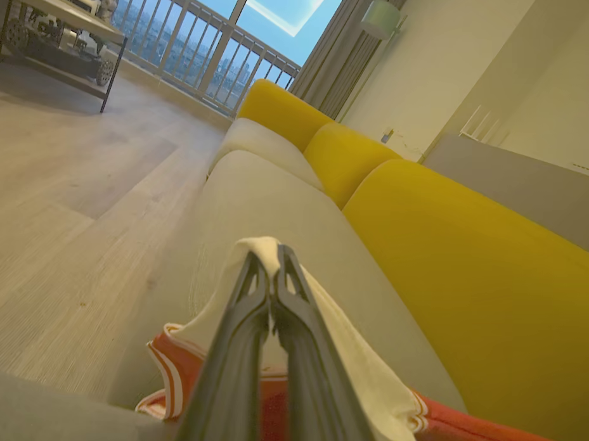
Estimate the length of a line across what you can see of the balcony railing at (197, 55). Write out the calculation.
True size ≈ 84.6 cm
Edge pixels: (179, 88), (221, 15)
Size in pixels = sqrt((221 - 179)^2 + (88 - 15)^2) = 84 px
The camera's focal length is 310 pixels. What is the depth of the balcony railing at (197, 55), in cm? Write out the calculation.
Distance = focal length * true size / size in pixels = 310 * 84.6 / 84 = 312.2 cm
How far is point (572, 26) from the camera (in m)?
1.375
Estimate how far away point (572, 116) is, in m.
1.238
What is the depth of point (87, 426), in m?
0.213
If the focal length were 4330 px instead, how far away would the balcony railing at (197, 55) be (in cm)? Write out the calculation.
Distance = focal length * true size / size in pixels = 4330 * 84.6 / 84 = 4360.9 cm
